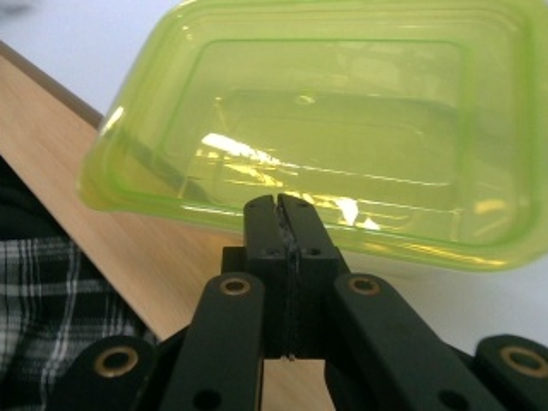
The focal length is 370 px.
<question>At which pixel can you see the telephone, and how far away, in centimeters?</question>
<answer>I can't tell, because I don't see any telephone.</answer>
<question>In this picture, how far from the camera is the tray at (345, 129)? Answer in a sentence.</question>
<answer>That's 19.7 cm.</answer>
